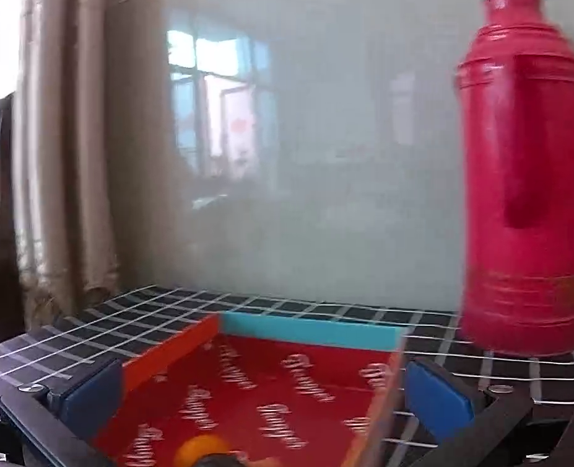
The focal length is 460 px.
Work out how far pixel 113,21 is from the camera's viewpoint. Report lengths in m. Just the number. 0.760
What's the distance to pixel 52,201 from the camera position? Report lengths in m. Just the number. 0.669
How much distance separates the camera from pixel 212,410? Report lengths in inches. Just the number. 13.0
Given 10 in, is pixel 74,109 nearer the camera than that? No
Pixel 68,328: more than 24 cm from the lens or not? Yes
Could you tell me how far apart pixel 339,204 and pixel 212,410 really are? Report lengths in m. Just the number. 0.353
